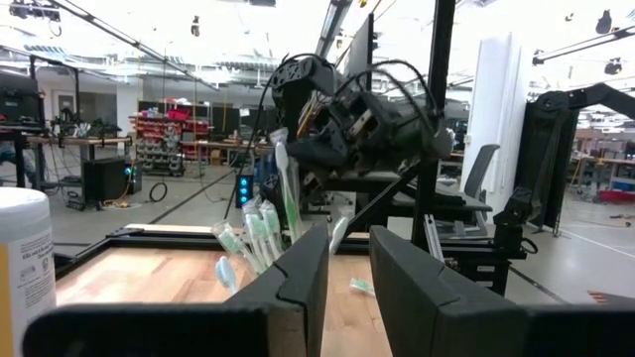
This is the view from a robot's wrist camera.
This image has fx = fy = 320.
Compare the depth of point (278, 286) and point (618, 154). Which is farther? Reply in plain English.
Point (618, 154), I'd say.

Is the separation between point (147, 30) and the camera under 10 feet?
No.

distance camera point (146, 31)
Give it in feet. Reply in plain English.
I'd estimate 14.0 feet.

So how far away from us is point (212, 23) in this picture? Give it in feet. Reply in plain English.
Estimated at 14.0 feet.

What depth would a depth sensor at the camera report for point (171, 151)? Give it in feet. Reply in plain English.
Depth: 14.5 feet.

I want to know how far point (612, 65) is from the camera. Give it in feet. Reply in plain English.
I'd say 11.3 feet.

